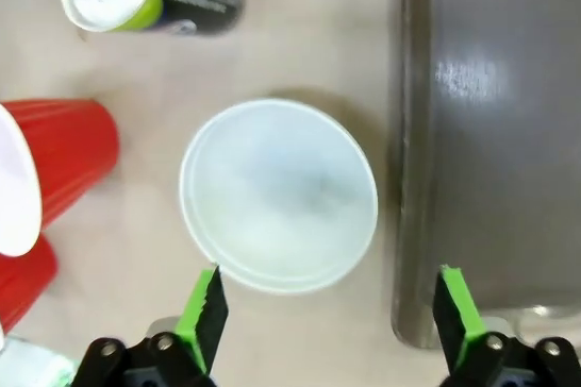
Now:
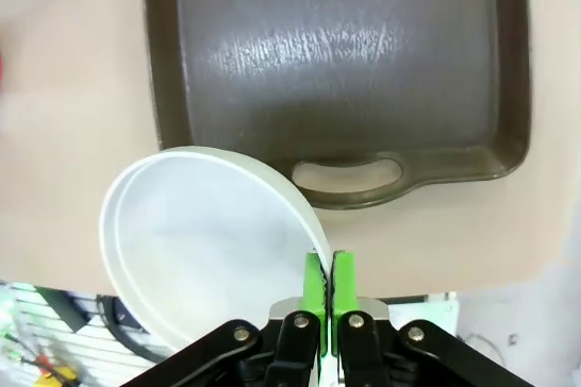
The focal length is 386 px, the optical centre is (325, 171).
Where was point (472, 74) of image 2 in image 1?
out of view
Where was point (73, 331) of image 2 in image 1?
out of view
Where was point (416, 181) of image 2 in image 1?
out of view
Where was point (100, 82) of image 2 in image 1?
[298, 205]
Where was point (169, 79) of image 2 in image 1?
[412, 226]
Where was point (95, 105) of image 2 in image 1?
[286, 231]
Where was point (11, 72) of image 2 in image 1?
[140, 159]
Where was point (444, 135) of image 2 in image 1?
out of view
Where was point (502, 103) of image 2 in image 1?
out of view
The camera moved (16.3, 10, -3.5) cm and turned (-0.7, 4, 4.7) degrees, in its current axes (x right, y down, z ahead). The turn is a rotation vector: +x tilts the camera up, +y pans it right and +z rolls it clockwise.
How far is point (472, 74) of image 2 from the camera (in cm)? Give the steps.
In image 1: out of view, so can't triangulate
Depth ≈ 28.3 cm
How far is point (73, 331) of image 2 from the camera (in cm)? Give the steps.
In image 1: out of view, so can't triangulate
Depth ≈ 56.0 cm
